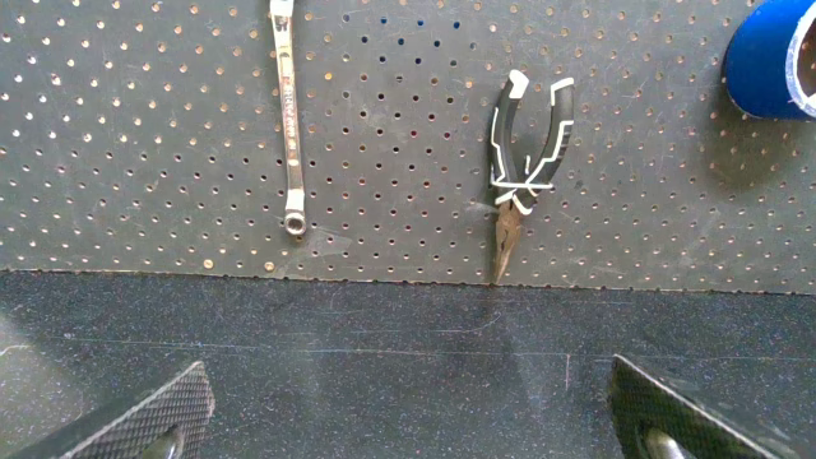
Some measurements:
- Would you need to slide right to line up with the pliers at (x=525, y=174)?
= yes
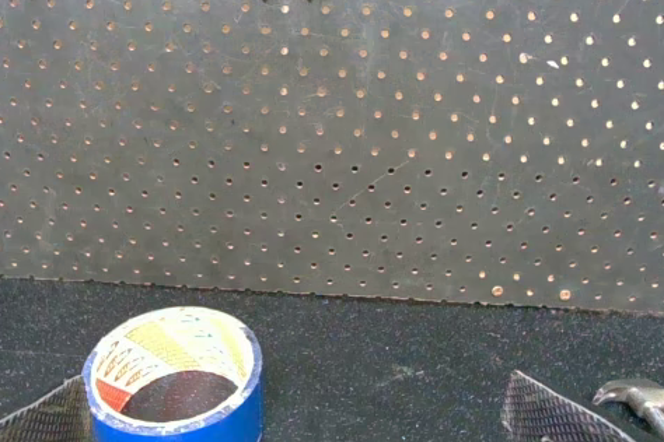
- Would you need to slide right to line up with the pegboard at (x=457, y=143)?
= yes
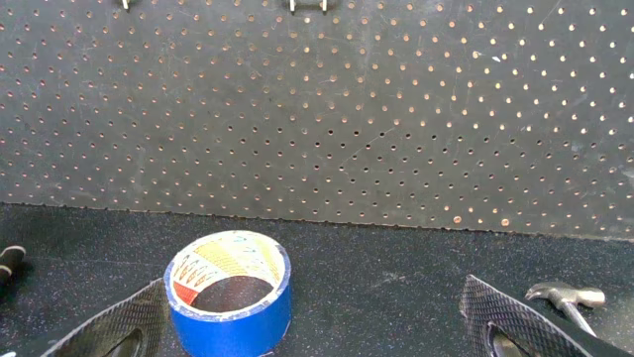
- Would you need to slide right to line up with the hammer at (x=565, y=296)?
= yes
